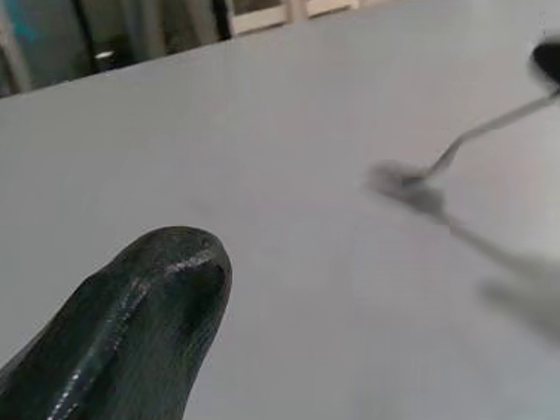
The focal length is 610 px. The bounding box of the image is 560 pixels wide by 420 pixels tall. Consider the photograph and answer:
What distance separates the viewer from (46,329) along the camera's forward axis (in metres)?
0.072

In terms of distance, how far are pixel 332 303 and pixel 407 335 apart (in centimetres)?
4.3

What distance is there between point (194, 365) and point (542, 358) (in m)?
0.184

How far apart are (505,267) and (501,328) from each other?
48 millimetres

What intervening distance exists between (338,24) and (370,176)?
551 mm

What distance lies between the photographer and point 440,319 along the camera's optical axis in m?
0.263

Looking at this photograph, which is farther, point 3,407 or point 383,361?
point 383,361

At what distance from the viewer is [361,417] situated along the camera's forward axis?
219mm

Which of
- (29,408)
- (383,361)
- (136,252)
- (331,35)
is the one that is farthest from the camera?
(331,35)

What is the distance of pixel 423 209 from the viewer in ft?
1.150

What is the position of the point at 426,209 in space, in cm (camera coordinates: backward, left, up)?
(-35.0, -8.7, 0.0)

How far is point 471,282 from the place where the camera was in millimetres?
284

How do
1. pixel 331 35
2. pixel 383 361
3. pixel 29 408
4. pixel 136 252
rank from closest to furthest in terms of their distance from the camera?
pixel 29 408, pixel 136 252, pixel 383 361, pixel 331 35

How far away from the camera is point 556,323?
9.75 inches

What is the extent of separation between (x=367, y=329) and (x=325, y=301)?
3.0 centimetres

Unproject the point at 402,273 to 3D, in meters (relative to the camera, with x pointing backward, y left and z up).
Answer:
(-0.299, -0.062, -0.032)

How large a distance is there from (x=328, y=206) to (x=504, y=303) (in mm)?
136

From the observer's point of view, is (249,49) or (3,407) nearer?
(3,407)

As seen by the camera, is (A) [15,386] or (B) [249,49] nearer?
(A) [15,386]

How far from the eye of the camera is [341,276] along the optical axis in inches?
11.99

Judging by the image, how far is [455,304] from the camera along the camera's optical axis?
271mm

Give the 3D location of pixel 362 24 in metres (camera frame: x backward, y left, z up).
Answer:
(-0.867, -0.121, 0.268)

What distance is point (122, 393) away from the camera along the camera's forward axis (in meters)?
0.069
